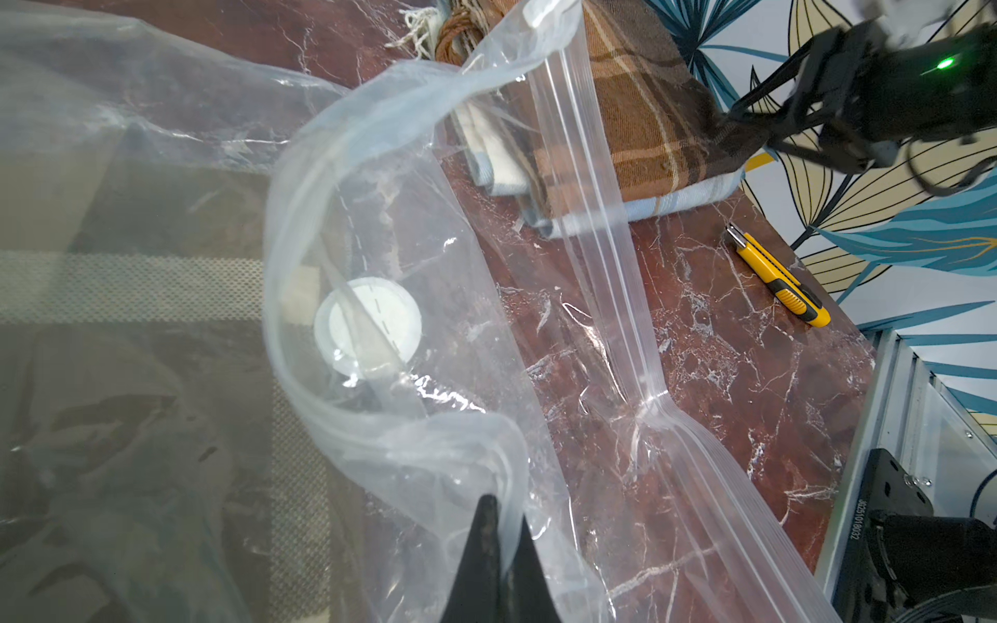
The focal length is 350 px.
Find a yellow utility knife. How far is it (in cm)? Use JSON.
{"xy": [784, 284], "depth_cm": 40.6}
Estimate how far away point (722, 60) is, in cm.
49.6
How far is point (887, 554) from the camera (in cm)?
29.4
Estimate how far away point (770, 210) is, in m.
0.535
